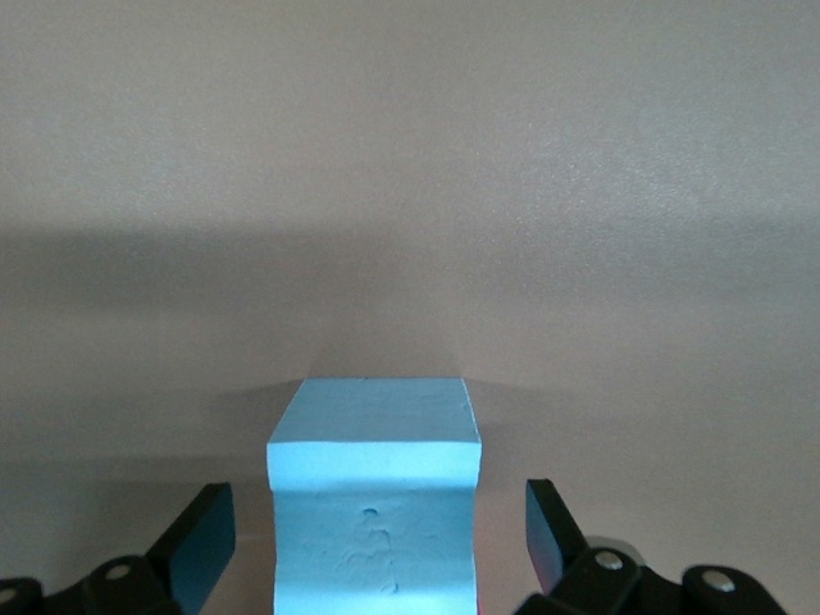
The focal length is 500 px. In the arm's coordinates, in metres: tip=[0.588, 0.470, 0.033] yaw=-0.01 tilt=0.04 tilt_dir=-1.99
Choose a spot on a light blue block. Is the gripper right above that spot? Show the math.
Light blue block: at (374, 458)
Spot straight below the gripper: (380, 490)
Offset right in the picture ≈ 0.001 m
Offset up in the picture ≈ 0.025 m
Picture right, in the arm's axes = (cos(yaw), sin(yaw)) = (cos(-0.01), sin(-0.01)) = (1.000, -0.010)
Picture up, in the arm's axes = (-sin(yaw), cos(yaw)) = (0.010, 1.000)
Move = offset right × picture right + offset up × picture up = 0.001 × (1.000, -0.010) + 0.025 × (0.010, 1.000) = (0.001, 0.025) m
Target = tip + move = (0.588, 0.470) + (0.001, 0.025) = (0.589, 0.495) m
Length of the move = √(0.001² + 0.025²) = 0.025 m
Lined up (within 0.02 m)? 0.025 ≥ 0.02, so no
